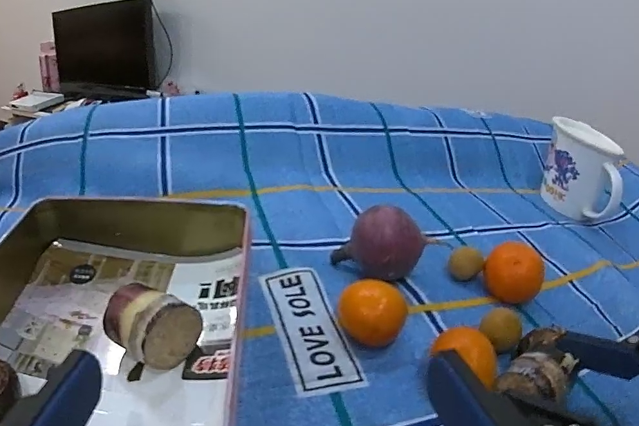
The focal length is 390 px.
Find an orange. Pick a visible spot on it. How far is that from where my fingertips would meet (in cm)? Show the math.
Where the fingertips would meet: at (262, 344), depth ≈ 13.1 cm
Orange: at (371, 308), depth ≈ 19.9 cm
Ahead = object depth − fingertip depth = 19.9 − 13.1 = 6.8 cm
Right of the fingertips ≈ 5.7 cm
Down from the fingertips ≈ 0.0 cm
Distance = √(ahead² + right² + down²) = √(6.8² + 5.7² + 0.0²) = 8.9 cm
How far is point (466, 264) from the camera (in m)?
0.251
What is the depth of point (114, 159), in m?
0.345
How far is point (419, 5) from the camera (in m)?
1.071
